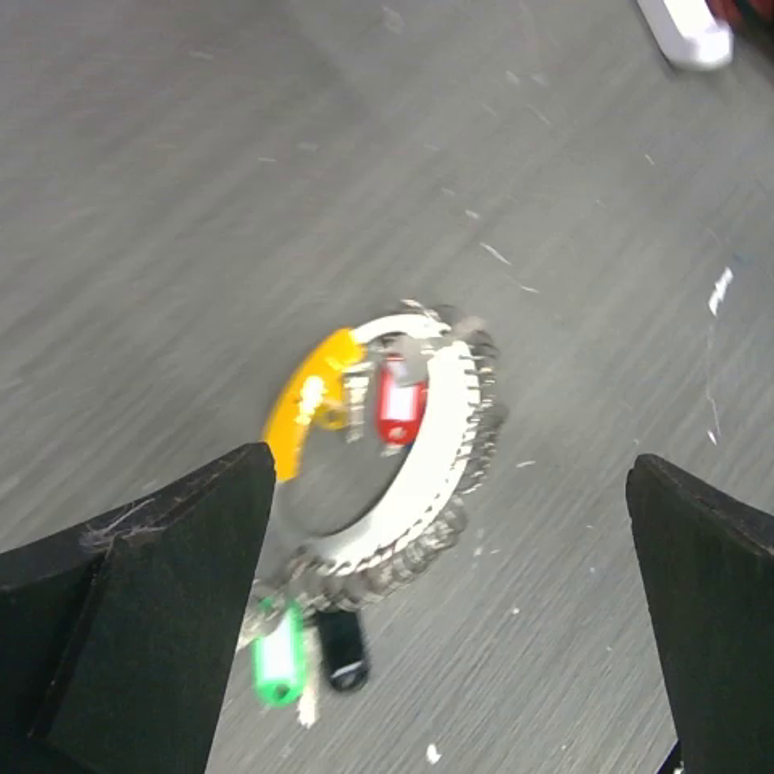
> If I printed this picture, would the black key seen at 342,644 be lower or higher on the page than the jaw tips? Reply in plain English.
The black key seen at 342,644 is lower in the picture.
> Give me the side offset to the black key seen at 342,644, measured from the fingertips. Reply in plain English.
Just about 5.2 centimeters to the left.
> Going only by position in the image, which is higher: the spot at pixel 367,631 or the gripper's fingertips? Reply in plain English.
In the image, the gripper's fingertips appear higher than the spot at pixel 367,631.
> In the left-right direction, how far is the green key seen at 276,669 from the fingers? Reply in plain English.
8.0 centimeters to the left or so.
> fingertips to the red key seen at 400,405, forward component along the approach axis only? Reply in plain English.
I'd say 11.1 centimeters.
